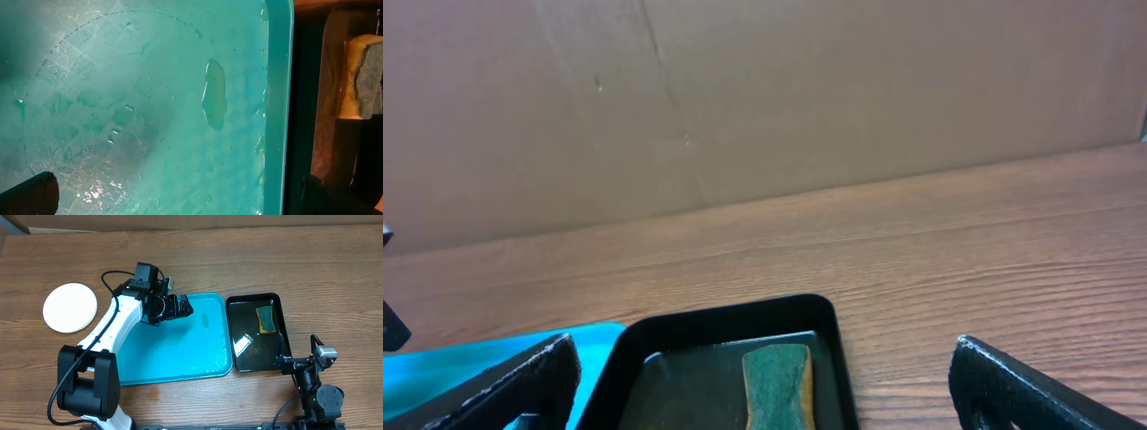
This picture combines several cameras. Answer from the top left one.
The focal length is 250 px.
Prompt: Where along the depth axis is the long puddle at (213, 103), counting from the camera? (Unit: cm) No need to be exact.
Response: 21 cm

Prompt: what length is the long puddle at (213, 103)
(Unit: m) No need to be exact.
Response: 0.06 m

